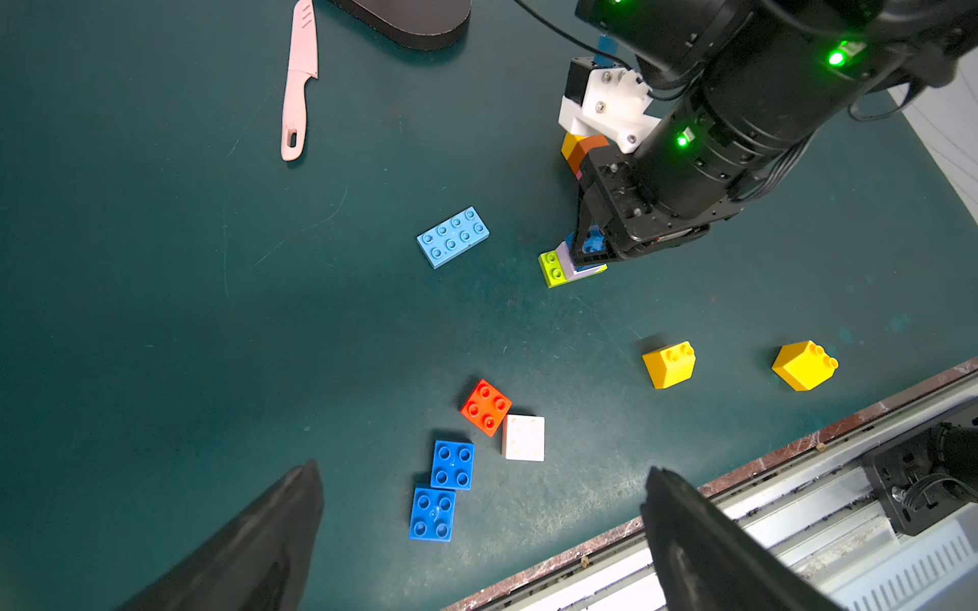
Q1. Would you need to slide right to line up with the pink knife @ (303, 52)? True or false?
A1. False.

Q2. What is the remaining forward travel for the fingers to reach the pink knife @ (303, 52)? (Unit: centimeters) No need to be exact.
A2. The pink knife @ (303, 52): 37 cm.

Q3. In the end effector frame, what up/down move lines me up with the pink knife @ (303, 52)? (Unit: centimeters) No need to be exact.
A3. I'd say 14 cm up.

